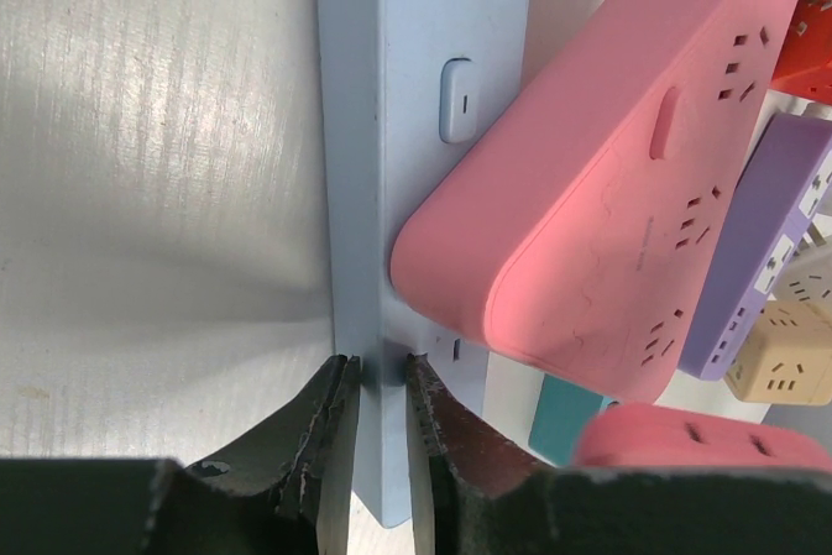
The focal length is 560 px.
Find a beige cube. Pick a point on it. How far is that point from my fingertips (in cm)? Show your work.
Where the fingertips would meet: pixel (376, 352), depth ~ 14.9 cm
Beige cube: pixel (786, 352), depth ~ 35.9 cm
Forward = object depth - fingertip depth = 35.9 - 14.9 = 21.0 cm
Right of the fingertips ~ 26.5 cm
Down from the fingertips ~ 2.8 cm
Distance = sqrt(forward**2 + right**2 + down**2) = sqrt(21.0**2 + 26.5**2 + 2.8**2) = 33.9 cm
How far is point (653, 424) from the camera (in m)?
0.11
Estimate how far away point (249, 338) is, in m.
0.15
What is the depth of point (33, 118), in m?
0.10
